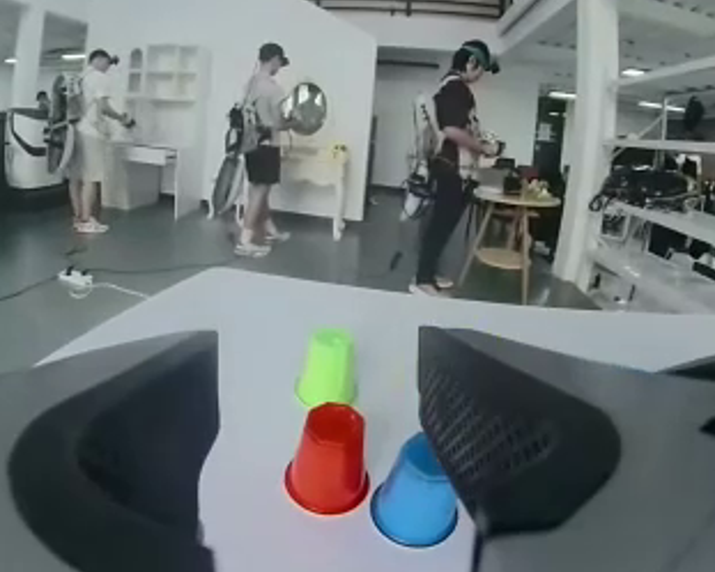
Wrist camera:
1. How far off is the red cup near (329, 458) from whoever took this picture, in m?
0.27
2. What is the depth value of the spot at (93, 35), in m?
2.86
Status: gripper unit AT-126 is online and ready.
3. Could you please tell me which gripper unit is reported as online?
The gripper unit reported as online is AT-126.
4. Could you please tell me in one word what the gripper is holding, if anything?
Nothing
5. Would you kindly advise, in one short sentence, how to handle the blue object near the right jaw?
Please grip the blue cup gently by its sides so that it isn't crushed.
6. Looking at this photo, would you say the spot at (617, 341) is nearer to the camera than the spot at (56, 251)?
Yes
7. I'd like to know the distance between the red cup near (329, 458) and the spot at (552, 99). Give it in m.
6.98
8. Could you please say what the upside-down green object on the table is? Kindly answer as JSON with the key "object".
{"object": "cup"}
